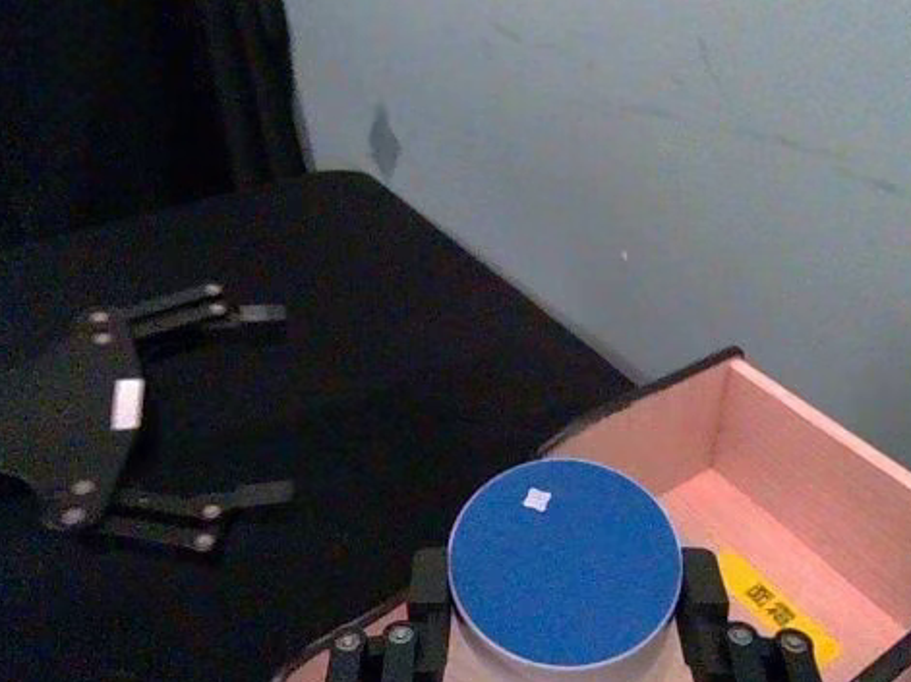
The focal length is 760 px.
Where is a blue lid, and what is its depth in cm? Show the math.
Position in the image: (561, 549)
Edge pixels: (449, 564), (679, 564)
Size in pixels = 679 - 449 = 230 px
Real size ≈ 4.6 cm
Depth = focal length × real size / size in pixels = 760 × 4.6 / 230 = 15.2 cm
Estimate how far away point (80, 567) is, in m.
0.376
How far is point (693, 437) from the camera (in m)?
0.289
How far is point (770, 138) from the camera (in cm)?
34.1
